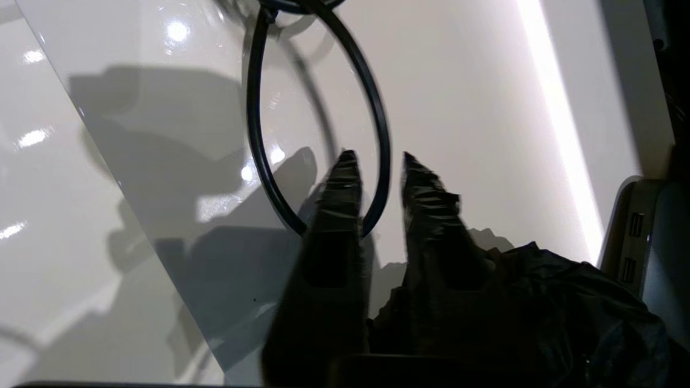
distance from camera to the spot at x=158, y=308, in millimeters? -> Somewhere near 257 mm.
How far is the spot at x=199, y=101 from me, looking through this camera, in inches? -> Close to 5.5 in.
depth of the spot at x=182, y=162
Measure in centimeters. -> Somewhere near 14.1 cm.
